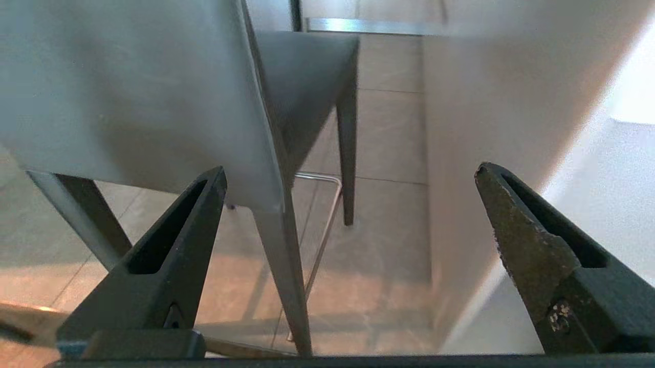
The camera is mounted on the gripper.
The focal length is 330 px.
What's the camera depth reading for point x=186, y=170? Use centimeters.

about 34.1cm

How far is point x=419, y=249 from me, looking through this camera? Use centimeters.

about 93.5cm

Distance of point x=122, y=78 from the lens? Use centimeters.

about 27.0cm

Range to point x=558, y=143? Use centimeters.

about 27.1cm

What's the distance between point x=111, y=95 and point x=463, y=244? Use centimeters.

about 48.0cm

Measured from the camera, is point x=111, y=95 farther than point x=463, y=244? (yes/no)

no

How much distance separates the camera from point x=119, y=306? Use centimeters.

about 6.7cm

